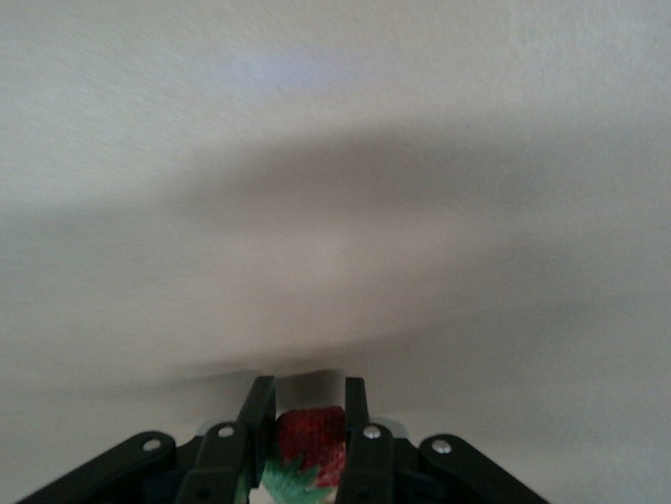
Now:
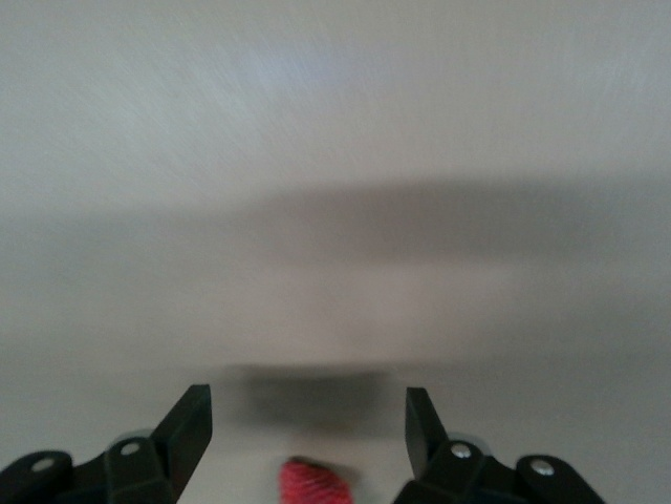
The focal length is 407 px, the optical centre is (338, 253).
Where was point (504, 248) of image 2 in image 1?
[473, 288]
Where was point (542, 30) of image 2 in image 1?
[494, 82]
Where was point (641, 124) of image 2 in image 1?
[589, 164]
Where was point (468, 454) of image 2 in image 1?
on the gripper
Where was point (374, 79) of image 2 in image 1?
[334, 139]
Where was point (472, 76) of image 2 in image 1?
[430, 129]
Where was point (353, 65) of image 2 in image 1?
[311, 126]
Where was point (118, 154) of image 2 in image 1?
[68, 234]
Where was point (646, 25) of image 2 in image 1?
[587, 74]
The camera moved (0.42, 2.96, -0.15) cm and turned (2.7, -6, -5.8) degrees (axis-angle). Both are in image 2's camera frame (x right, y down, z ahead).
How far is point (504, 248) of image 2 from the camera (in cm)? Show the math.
Match in image 1: (473, 288)
Lens distortion: small
With the camera's turn undone = (473, 288) rotated by (-2.7, 6, 5.8) degrees = (518, 326)
Disparity in y = 326 - 248 = 78 px
Pixels from centre = 326 - 253 = 73 px
Depth = (focal length × move down - pixels from centre × move ahead) / disparity = (407 × 2.96 - 73 × (-0.15)) / 78 = (1204.72 - (-10.95)) / 78 = 1215.67 / 78 = 15.6 cm
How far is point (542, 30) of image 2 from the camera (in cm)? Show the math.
Match in image 1: (494, 82)
Lens distortion: small
With the camera's turn undone = (494, 82) rotated by (-2.7, 6, 5.8) degrees = (558, 116)
Disparity in y = 116 - 30 = 86 px
Pixels from centre = 116 - 253 = -137 px
Depth = (focal length × move down - pixels from centre × move ahead) / disparity = (407 × 2.96 - (-137) × (-0.15)) / 86 = (1204.72 - 20.55) / 86 = 1184.17 / 86 = 13.8 cm
